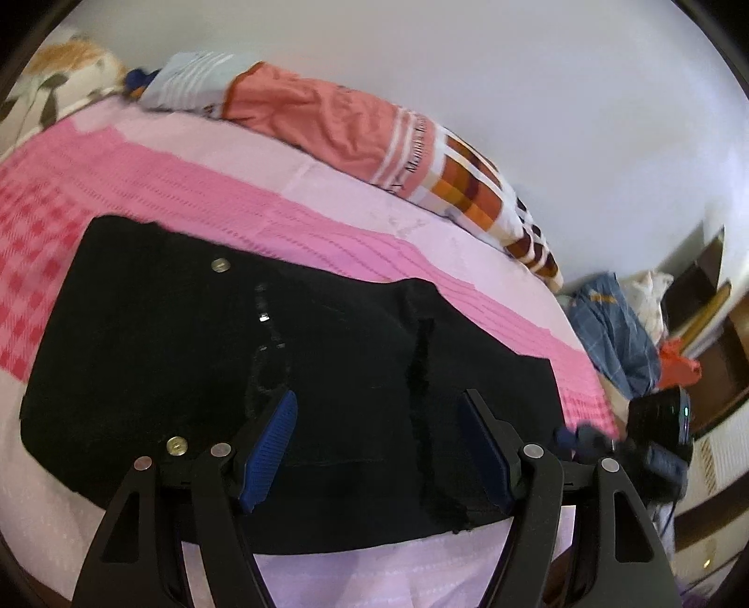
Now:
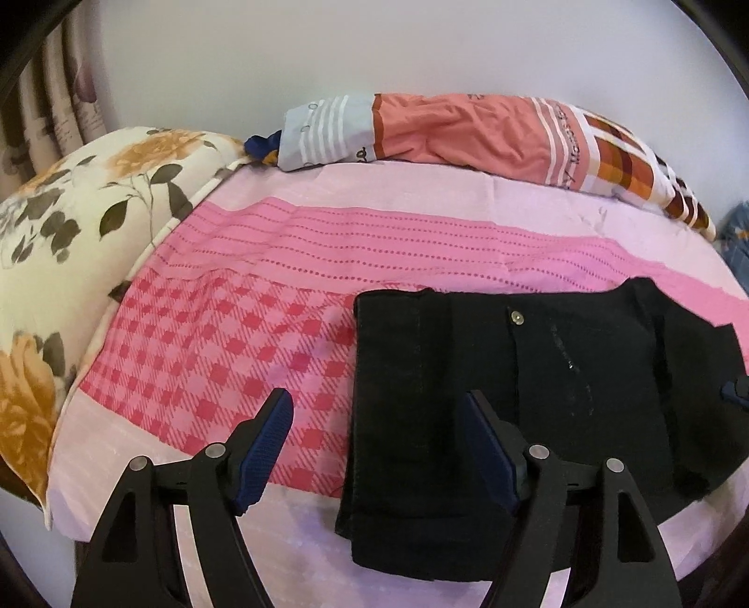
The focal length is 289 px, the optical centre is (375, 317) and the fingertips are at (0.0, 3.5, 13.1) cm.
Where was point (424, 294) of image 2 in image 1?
[147, 227]
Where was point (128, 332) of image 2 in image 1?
out of view
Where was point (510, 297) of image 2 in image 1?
[234, 251]
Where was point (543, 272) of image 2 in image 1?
[295, 243]
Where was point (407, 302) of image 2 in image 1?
[127, 230]
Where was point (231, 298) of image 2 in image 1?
[34, 204]
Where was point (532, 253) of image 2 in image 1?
[296, 226]
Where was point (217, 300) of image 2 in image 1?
[24, 204]
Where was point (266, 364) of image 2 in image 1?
[29, 264]
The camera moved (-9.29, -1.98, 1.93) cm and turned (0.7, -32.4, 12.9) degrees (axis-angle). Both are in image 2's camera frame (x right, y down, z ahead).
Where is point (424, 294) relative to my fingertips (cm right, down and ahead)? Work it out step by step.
In image 1: (147, 227)
Lens distortion: too large to triangulate
Depth by eye ≈ 18.3 cm
Right of the camera = (x - centre x) · depth / focal length = (424 - 375) · 18.3 / 289 = 3.1 cm
Down from the camera = (y - centre y) · depth / focal length = (294 - 317) · 18.3 / 289 = -1.5 cm
Offset = (right, down, depth) - fingertips = (3.1, -1.5, 18.3) - (0.0, 3.5, 13.1) = (3.1, -5.0, 5.2) cm
Between the fingers? no
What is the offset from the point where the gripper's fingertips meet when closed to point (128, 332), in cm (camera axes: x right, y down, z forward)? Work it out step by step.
In image 1: out of view, so can't triangulate
Depth by eye ≈ 20.6 cm
Right of the camera ≈ -24.2 cm
Down from the camera ≈ 1.5 cm
Offset = (right, down, depth) - fingertips = (-24.2, 1.5, 20.6) - (0.0, 3.5, 13.1) = (-24.2, -2.0, 7.5) cm
Between the fingers? no
